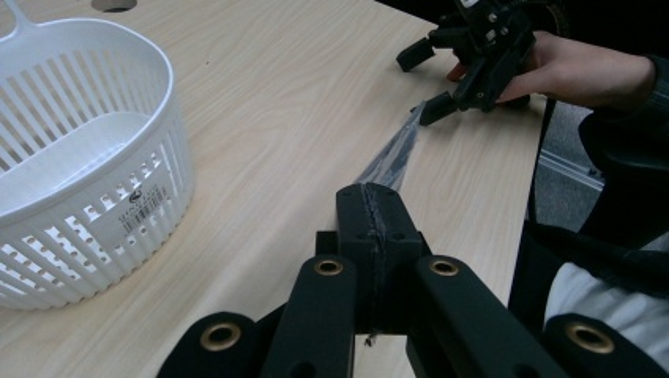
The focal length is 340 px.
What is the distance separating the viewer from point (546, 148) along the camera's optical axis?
1.35 meters

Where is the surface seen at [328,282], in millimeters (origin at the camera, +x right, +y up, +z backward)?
(-1, -19, -68)

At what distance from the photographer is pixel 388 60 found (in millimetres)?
420

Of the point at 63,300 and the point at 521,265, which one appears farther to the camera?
the point at 521,265

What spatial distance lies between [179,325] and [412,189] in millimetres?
205

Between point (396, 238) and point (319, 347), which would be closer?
point (319, 347)

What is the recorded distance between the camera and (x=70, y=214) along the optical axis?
0.494ft

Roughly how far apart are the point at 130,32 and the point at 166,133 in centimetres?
7.9

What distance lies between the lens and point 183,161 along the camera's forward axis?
8.71 inches

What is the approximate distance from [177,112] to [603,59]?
35.7 centimetres

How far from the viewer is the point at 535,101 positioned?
1.345ft

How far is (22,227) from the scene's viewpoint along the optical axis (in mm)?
138

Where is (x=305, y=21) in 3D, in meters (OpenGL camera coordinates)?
(-0.036, 0.221, -0.448)

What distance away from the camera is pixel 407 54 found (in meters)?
0.39

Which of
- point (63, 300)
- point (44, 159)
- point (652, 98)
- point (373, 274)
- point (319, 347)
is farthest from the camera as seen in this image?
point (652, 98)

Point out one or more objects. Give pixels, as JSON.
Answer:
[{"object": "packet", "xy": [390, 158]}]

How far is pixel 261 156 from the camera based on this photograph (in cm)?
29.8

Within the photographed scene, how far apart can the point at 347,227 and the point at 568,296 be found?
33.1cm
